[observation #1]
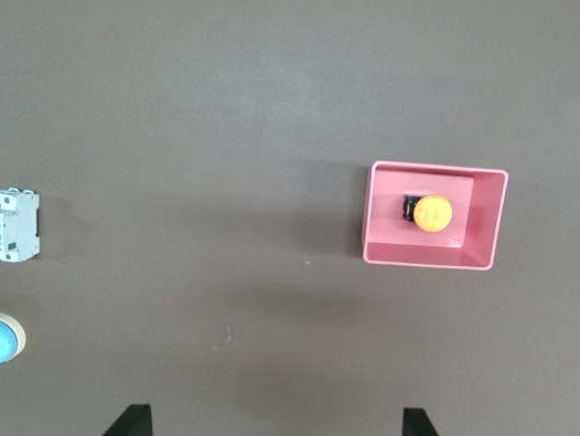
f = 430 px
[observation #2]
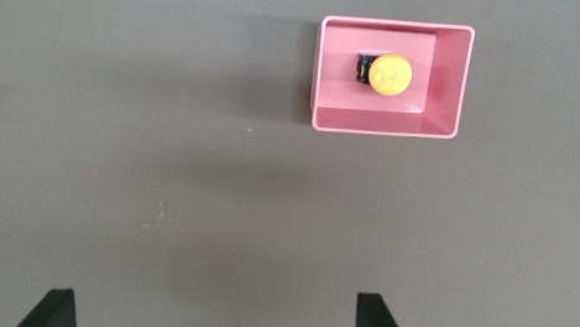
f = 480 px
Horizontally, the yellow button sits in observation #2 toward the right.
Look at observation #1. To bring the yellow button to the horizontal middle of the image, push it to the left.
